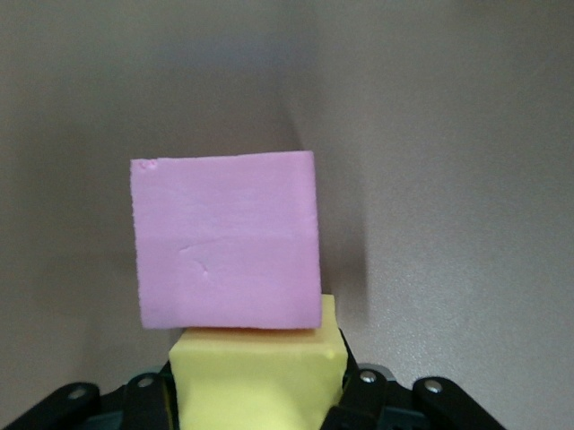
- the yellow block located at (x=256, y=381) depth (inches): 4.3
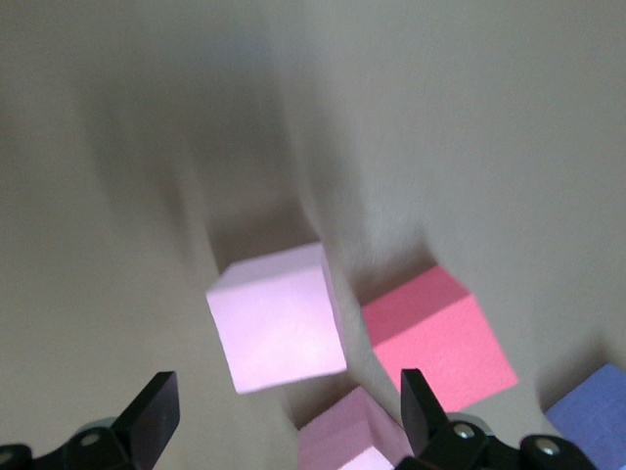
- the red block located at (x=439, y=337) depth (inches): 7.9
